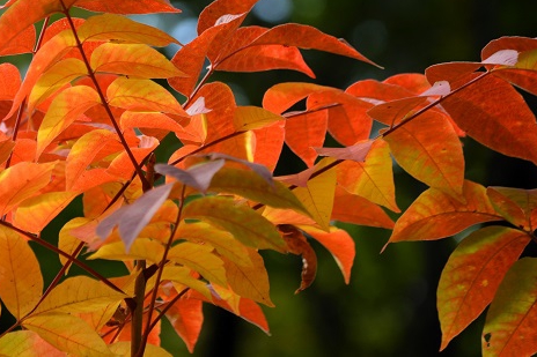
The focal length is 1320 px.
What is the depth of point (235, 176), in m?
0.60
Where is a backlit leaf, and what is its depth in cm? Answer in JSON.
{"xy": [475, 276], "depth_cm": 71.2}
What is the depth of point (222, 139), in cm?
68.9
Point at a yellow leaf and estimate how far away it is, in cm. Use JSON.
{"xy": [15, 270], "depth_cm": 67.3}
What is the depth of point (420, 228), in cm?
71.4
